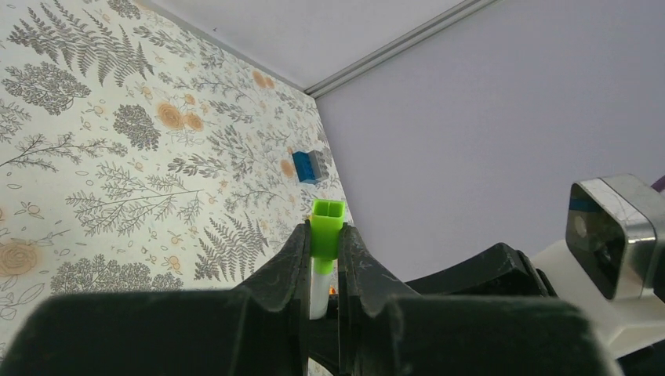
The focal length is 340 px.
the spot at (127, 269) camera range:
33.7 centimetres.
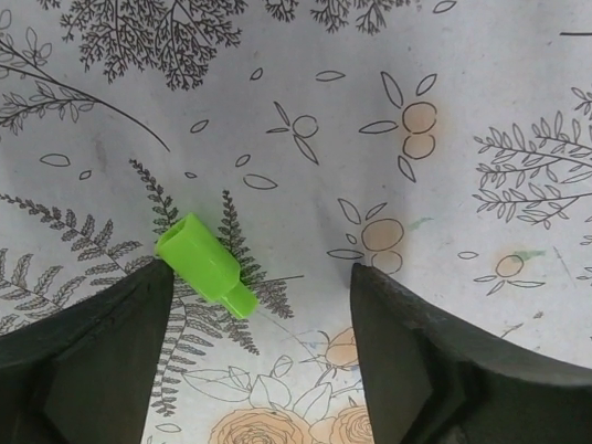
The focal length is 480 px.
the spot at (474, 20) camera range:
12.4 centimetres.
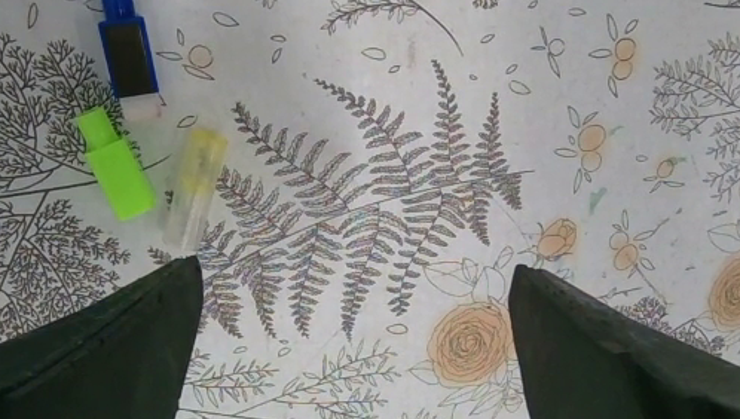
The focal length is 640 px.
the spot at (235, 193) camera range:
22.1 centimetres.
